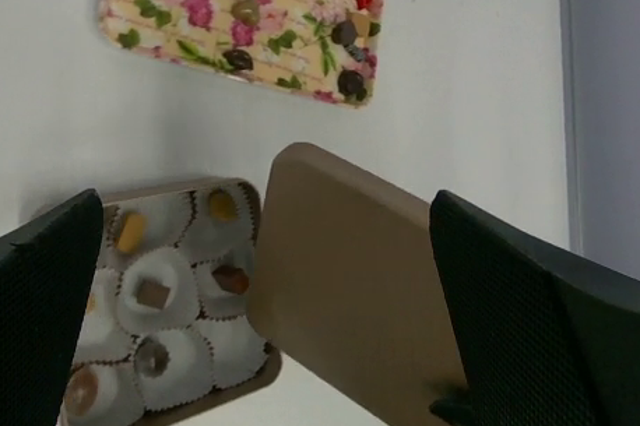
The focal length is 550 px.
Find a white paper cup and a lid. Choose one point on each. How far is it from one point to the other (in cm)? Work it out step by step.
White paper cup: at (162, 266), depth ≈ 46.7 cm
Lid: at (347, 294), depth ≈ 33.3 cm
Difference in the image plane ≈ 14.1 cm
Depth difference = 46.7 - 33.3 = 13.4 cm
Distance = √(difference in the image plane² + depth difference²) = √(14.1² + 13.4²) = 19.5 cm
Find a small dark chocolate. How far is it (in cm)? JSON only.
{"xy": [238, 59], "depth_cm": 52.6}
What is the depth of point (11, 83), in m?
0.433
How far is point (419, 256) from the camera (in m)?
0.293
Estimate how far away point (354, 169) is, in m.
0.315
